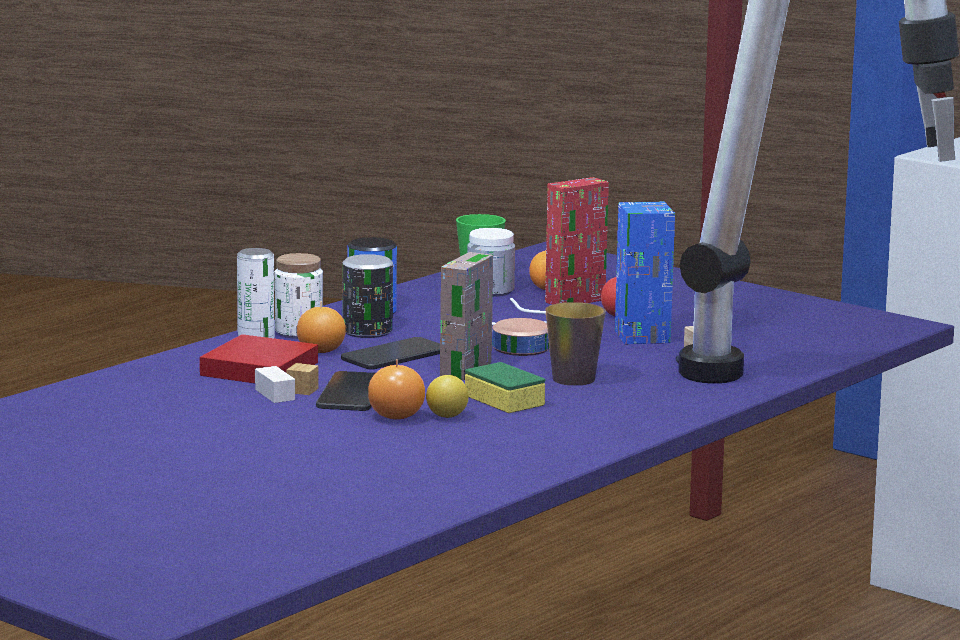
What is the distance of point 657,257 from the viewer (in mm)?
3838

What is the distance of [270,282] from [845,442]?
8.466 feet

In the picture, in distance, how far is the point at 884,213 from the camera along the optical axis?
19.408 feet

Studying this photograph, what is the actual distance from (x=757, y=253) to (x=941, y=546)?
6.510 feet

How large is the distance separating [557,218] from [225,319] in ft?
10.55

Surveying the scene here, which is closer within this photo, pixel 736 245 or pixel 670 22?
pixel 736 245

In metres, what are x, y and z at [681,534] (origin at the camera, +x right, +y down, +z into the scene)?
(0.425, 0.453, 5.577)

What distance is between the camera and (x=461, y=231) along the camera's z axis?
4.18 metres

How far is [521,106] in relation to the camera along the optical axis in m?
7.09

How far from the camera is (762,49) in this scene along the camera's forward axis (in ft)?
11.61

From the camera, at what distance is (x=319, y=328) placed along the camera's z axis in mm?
3766

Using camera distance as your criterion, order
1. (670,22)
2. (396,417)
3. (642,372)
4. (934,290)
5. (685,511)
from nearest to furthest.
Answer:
(396,417), (642,372), (934,290), (685,511), (670,22)

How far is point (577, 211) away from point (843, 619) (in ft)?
4.74

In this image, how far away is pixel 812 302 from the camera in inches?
161.70

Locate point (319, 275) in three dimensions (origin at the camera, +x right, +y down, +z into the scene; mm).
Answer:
(-234, -65, 3860)

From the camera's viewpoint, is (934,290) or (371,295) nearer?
(371,295)

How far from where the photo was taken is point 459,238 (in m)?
4.19
